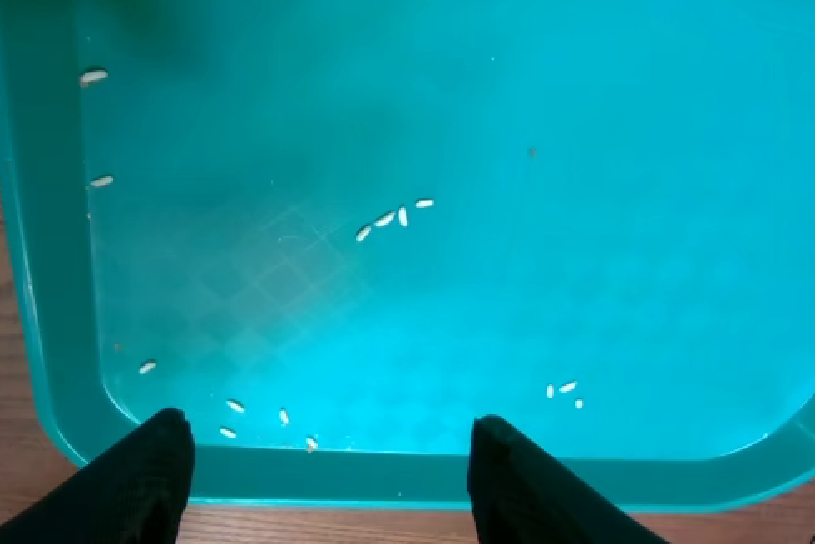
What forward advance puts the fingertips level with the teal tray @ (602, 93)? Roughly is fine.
0.07 m
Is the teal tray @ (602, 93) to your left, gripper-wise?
No
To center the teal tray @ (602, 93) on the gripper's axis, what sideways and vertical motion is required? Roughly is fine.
Right by 0.07 m; up by 0.05 m
